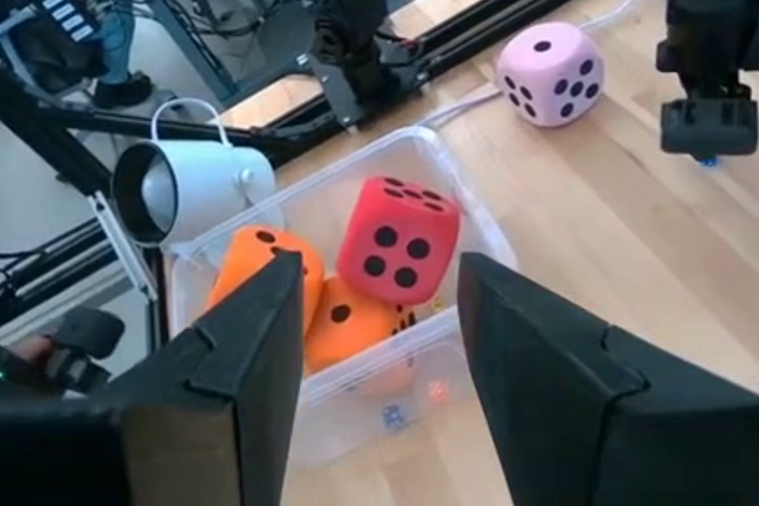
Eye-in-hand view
Which is nearer in depth, the container @ (x=349, y=414) or the pink die @ (x=550, y=69)? -> The container.
Tell me how wide the red die @ (x=398, y=246) is. -> About 0.080 m.
